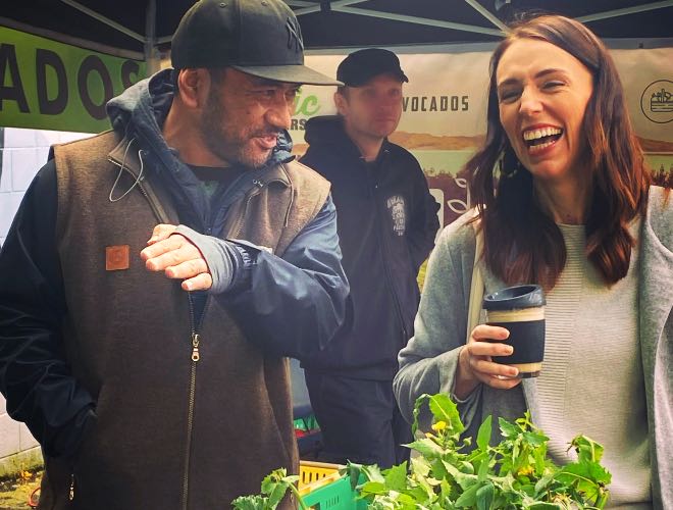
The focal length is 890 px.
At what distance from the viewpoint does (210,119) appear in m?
2.10

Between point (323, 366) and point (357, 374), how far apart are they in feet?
0.33

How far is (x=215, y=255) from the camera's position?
6.15 ft

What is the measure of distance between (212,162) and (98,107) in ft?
1.83

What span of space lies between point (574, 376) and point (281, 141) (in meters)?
0.90

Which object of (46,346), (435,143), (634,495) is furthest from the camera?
(435,143)

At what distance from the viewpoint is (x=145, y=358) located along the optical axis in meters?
2.02

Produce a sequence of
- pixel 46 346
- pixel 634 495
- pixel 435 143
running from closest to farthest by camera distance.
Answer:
pixel 634 495
pixel 46 346
pixel 435 143

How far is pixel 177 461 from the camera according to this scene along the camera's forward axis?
2.06 meters

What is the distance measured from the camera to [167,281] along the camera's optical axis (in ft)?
6.59

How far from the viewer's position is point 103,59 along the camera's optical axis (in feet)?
8.13

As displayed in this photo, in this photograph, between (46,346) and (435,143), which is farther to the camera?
(435,143)

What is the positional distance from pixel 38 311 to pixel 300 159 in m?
0.84

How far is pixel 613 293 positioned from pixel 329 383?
100 centimetres

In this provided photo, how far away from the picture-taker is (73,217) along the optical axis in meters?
2.00

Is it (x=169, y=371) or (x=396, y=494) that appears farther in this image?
(x=169, y=371)

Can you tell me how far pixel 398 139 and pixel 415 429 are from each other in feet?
4.69

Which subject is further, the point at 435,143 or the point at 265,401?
the point at 435,143

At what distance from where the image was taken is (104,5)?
2471mm

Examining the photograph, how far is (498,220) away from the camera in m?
1.90

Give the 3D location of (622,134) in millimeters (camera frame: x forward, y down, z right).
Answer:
(1837, -249, 590)

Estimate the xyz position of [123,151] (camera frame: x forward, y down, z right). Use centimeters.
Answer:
(206, -24, -49)

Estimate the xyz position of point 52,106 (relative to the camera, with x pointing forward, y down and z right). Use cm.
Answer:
(238, -40, -76)
